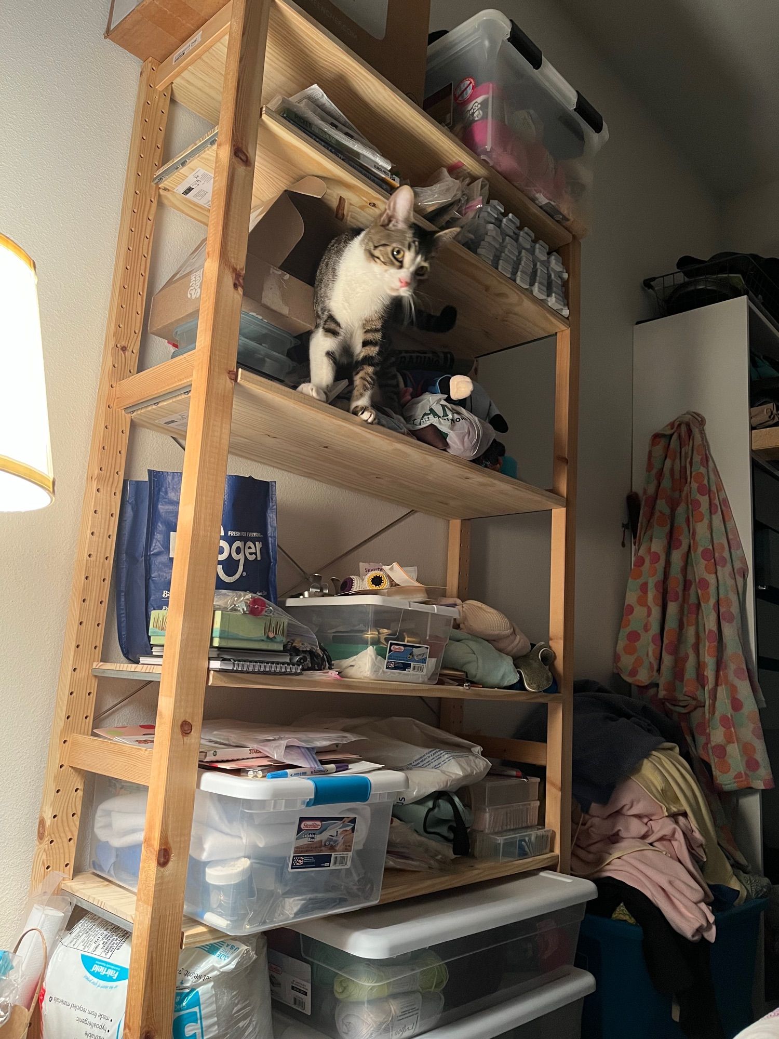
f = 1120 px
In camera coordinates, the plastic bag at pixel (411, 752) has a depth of 1.81m.
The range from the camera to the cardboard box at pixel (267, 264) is 1.72m.
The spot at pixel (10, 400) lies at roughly 1.22m from the camera.
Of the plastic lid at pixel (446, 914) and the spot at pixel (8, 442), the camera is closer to the spot at pixel (8, 442).
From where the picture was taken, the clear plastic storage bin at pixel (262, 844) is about 1.45m away.
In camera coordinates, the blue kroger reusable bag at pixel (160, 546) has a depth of 1.68m.
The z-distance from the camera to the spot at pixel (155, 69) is 1.83m.
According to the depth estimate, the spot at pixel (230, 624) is 1.49m from the camera.
